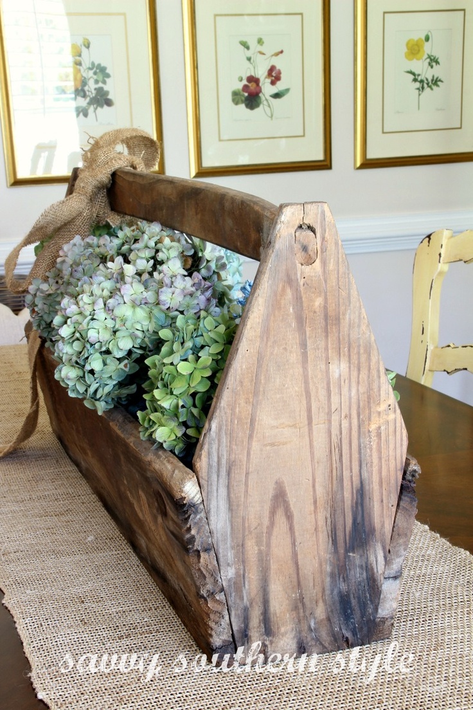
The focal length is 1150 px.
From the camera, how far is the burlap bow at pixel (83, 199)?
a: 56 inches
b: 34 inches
a

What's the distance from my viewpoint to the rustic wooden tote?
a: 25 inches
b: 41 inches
b

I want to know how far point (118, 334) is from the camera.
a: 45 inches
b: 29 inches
a

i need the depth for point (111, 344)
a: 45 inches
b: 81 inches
a

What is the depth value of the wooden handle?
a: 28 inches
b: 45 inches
b

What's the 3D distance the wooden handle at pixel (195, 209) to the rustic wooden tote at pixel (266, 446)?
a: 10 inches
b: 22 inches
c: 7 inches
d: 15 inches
a

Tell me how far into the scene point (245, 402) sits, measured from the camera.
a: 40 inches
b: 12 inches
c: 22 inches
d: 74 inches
a

